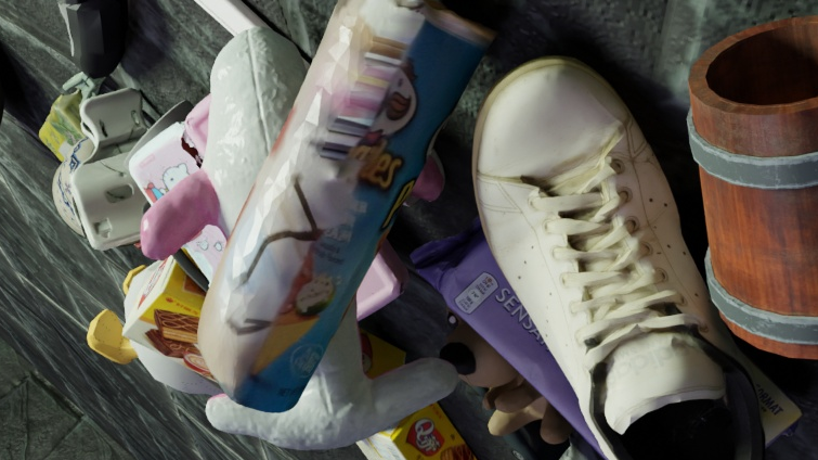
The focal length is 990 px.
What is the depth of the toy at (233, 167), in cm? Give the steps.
Edges: (219, 52), (400, 423)
Physical size ≈ 26.5 cm
Size in pixels = √((400 - 219)² + (423 - 52)²) = 413 px
Distance = focal length · physical size / size in pixels = 990 · 26.5 / 413 = 63.5 cm
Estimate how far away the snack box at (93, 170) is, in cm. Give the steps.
Edges: (110, 91), (103, 251)
Physical size ≈ 17.2 cm
Size in pixels = √((110 - 103)² + (251 - 91)²) = 160 px
Distance = focal length · physical size / size in pixels = 990 · 17.2 / 160 = 106.4 cm
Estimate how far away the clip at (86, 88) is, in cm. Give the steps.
Edges: (67, 79), (99, 92)
Physical size ≈ 3.4 cm
Size in pixels = √((99 - 67)² + (92 - 79)²) = 35 px
Distance = focal length · physical size / size in pixels = 990 · 3.4 / 35 = 96.2 cm
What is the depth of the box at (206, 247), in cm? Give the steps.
Edges: (142, 142), (364, 320)
Physical size ≈ 21.2 cm
Size in pixels = √((364 - 142)² + (320 - 142)²) = 285 px
Distance = focal length · physical size / size in pixels = 990 · 21.2 / 285 = 73.6 cm
